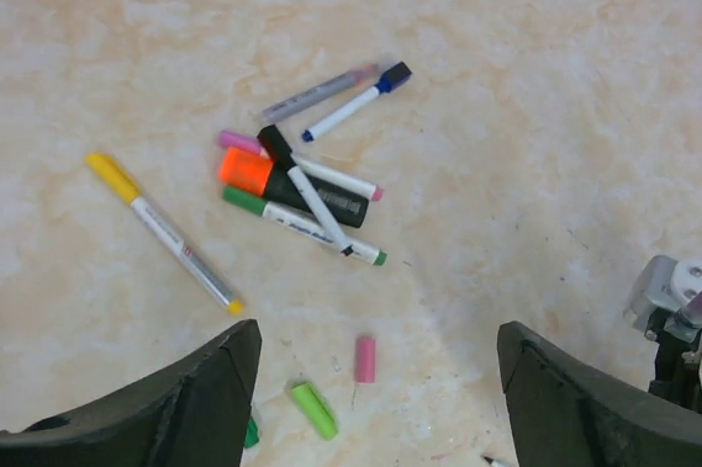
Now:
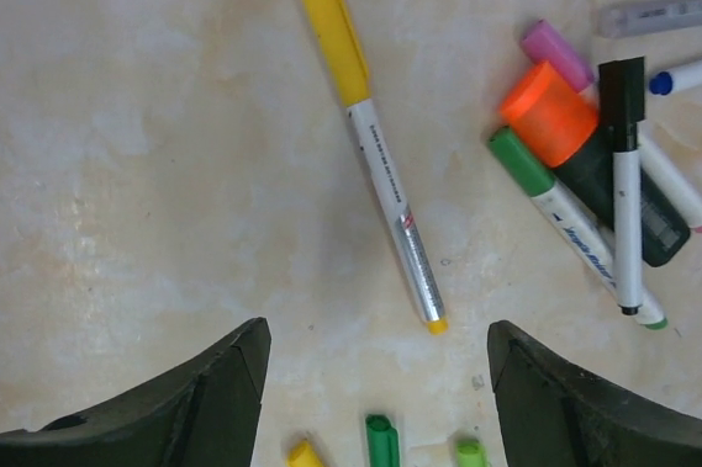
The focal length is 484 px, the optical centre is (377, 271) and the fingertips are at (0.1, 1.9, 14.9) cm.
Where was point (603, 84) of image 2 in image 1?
[264, 144]
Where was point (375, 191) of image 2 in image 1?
[163, 243]
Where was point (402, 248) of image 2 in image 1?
[191, 268]
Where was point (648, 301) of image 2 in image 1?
[363, 246]
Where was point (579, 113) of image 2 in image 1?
[260, 163]
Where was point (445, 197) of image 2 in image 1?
[213, 236]
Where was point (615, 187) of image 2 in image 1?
[298, 190]
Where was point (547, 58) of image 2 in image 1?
[230, 145]
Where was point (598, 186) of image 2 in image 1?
[291, 193]
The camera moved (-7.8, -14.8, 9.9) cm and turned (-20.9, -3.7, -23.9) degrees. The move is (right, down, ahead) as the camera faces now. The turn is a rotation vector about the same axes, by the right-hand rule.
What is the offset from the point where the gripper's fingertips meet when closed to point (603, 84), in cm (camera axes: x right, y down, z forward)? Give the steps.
Match in image 1: (264, 144)
Lens distortion: small
With the camera's turn undone = (264, 144) rotated by (20.9, 3.7, 23.9) degrees = (390, -106)
Disparity in x = 390 - 603 = -213 px
Pixels from centre = 390 - 377 = 13 px
Depth = (focal length · move right - pixels from centre · move ahead) / disparity = (484 · (-7.8) - 13 · 9.9) / (-213) = (-3775.2 - 128.7) / (-213) = -3903.9 / (-213) = 18.3 cm
Right of the camera = (x - centre x) · depth / focal length = (603 - 377) · 18.3 / 484 = 8.5 cm
Down from the camera = (y - centre y) · depth / focal length = (84 - 271) · 18.3 / 484 = -7.1 cm
From the fingertips = (right, down, depth) - fingertips = (8.5, -7.1, 18.3) - (0.1, 1.9, 14.9) = (8.4, -9.0, 3.4) cm
Between the fingers? no
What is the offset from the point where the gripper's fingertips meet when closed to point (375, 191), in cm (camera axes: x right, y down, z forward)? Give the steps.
Match in image 1: (163, 243)
Lens distortion: small
With the camera's turn undone = (163, 243) rotated by (20.9, 3.7, 23.9) degrees = (246, -29)
Disparity in y = -29 - 191 = -220 px
Pixels from centre = -29 - 271 = -300 px
Depth = (focal length · move down - pixels from centre · move ahead) / disparity = (484 · (-14.8) - (-300) · 9.9) / (-220) = (-7163.2 - (-2970)) / (-220) = -4193.2 / (-220) = 19.1 cm
Right of the camera = (x - centre x) · depth / focal length = (375 - 377) · 19.1 / 484 = -0.1 cm
Down from the camera = (y - centre y) · depth / focal length = (191 - 271) · 19.1 / 484 = -3.2 cm
From the fingertips = (right, down, depth) - fingertips = (-0.1, -3.2, 19.1) - (0.1, 1.9, 14.9) = (-0.2, -5.1, 4.2) cm
Between the fingers? no
